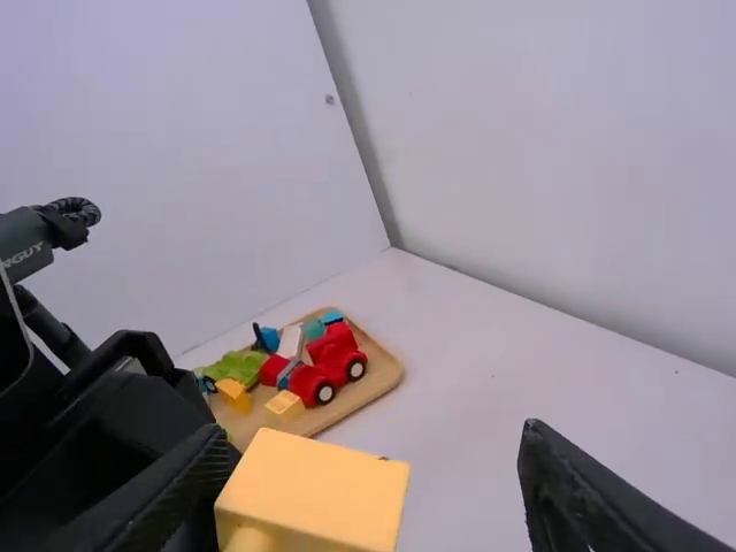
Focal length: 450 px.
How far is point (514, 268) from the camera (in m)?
0.62
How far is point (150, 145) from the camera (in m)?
0.68
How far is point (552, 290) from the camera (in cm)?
57.7
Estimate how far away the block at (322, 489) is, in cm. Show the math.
True size ~ 3.4 cm
Edge pixels: (222, 489), (407, 489)
Apparent size = 407 - 222 = 185 px
Depth = focal length * true size / apparent size = 450 * 3.4 / 185 = 8.3 cm
